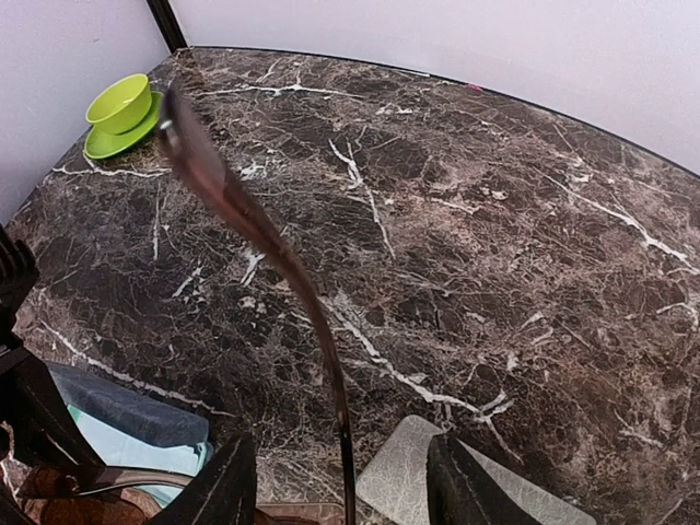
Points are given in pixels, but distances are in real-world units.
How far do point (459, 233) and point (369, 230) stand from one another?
0.083m

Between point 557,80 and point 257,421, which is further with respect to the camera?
point 557,80

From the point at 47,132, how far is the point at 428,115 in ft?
2.074

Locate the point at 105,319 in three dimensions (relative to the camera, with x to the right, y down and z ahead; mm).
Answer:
(-239, 58, 330)

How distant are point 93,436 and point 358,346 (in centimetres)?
25.7

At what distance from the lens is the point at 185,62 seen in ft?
1.921

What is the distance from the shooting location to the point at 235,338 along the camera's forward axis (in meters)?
0.303

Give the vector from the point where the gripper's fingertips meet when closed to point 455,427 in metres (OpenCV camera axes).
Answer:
(0.083, 0.066, 0.151)

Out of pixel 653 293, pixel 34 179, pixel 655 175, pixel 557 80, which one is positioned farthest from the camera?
pixel 34 179

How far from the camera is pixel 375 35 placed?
1.537 ft

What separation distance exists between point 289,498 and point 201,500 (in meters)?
0.210

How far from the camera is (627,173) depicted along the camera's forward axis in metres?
0.334

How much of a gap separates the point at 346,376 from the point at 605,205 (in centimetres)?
31.0

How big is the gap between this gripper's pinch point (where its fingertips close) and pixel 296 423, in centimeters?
18.4

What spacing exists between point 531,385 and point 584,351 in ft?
0.187

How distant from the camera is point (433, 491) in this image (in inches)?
3.48

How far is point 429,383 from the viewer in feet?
0.866

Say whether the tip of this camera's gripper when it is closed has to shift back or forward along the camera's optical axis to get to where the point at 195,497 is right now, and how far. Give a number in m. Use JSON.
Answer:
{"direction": "back", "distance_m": 0.031}

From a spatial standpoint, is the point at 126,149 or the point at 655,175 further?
the point at 126,149

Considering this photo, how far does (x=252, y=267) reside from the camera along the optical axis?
336mm

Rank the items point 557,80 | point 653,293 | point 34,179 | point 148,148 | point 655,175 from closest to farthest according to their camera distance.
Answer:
1. point 653,293
2. point 655,175
3. point 557,80
4. point 148,148
5. point 34,179

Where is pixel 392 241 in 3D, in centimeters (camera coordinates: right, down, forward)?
(4.6, -1.9, 33.0)

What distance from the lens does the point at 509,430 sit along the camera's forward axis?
236mm

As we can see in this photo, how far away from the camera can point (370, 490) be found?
0.202 m

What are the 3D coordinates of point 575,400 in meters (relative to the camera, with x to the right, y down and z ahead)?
(0.182, 0.106, 0.236)

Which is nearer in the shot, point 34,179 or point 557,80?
point 557,80

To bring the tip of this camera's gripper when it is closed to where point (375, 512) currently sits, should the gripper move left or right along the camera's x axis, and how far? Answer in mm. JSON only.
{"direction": "right", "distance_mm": 25}
